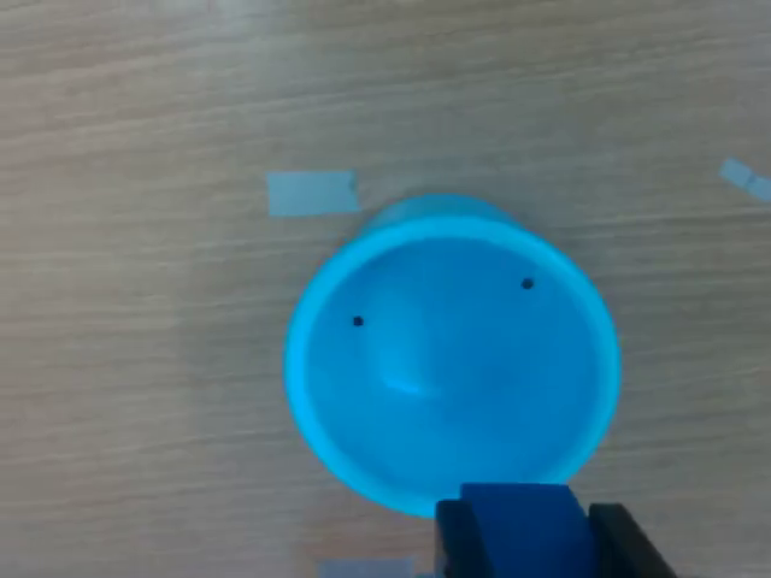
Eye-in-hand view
Can I get the width of the blue cup?
About 3.9 inches.

I want to know how far the blue cup is from the camera.
About 11.5 inches.

